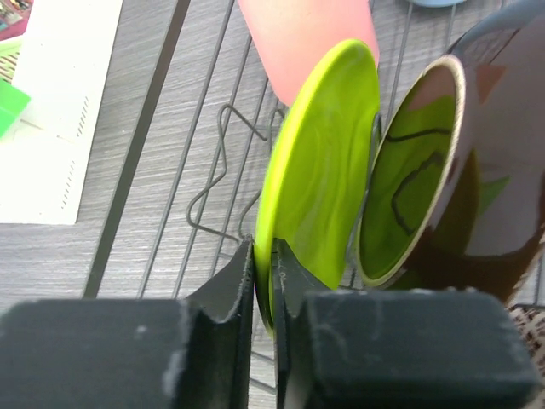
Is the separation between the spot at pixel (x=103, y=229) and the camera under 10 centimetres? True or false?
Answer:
false
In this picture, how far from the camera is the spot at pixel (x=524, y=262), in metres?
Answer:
Estimated at 0.099 metres.
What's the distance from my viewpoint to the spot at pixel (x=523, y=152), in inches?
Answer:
It's 3.9 inches away.
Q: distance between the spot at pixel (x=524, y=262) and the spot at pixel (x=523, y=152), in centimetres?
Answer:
3.2 centimetres
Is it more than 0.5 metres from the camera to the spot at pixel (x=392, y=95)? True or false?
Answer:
false
